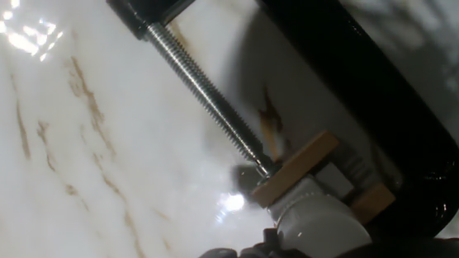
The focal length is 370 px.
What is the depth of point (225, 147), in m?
0.302
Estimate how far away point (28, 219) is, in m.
0.307
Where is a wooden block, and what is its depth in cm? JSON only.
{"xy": [321, 147], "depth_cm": 27.8}
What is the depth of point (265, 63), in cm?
30.0
